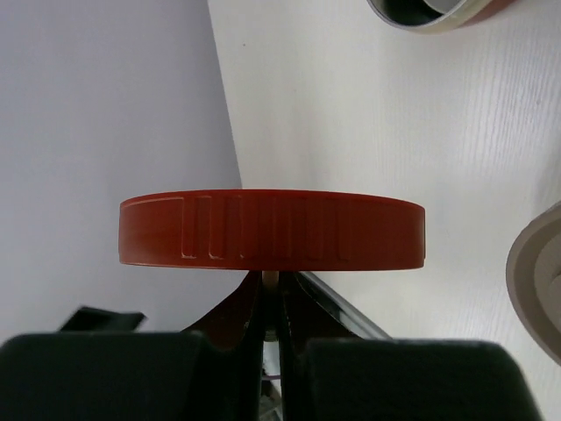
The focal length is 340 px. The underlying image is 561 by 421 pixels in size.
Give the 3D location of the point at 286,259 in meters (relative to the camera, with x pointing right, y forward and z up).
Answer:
(0.001, 0.084, -0.011)

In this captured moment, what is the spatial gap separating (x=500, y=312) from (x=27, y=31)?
759 mm

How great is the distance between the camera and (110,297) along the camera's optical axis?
2.529 feet

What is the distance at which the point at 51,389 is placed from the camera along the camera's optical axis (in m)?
0.031

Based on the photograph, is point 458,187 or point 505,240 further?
point 458,187

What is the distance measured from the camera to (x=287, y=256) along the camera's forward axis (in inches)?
3.32

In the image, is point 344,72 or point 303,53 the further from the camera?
point 303,53

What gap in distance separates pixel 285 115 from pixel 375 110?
0.620ft

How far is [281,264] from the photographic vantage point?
84mm

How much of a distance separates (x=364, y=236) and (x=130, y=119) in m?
0.689

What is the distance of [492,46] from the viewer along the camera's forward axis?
229mm

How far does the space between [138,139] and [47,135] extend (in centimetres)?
15.6

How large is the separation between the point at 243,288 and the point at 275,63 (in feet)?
1.444

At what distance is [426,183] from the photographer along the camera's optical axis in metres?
0.316

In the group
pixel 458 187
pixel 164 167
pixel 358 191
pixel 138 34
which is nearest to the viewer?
pixel 458 187

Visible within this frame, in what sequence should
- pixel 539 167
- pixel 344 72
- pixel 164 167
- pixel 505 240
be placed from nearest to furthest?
pixel 539 167, pixel 505 240, pixel 344 72, pixel 164 167

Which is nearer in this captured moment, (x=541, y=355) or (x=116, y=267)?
(x=541, y=355)

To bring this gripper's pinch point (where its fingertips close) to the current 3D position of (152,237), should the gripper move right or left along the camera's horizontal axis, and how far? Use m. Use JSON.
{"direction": "left", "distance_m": 0.032}

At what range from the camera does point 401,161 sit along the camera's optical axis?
333mm

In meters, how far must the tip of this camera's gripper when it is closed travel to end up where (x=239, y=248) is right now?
0.066

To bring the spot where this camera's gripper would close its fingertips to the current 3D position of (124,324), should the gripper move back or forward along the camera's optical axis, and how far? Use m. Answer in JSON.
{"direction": "forward", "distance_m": 0.083}

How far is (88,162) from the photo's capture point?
0.661 m

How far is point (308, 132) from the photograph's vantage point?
463mm

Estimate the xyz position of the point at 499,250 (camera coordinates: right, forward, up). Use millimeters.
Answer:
(175, 272, -29)

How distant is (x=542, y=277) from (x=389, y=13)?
7.49 inches

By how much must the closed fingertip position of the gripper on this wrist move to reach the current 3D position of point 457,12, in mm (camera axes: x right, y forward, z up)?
(104, 43, 134)

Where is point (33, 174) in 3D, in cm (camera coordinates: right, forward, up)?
(-45.2, 62.3, 7.2)
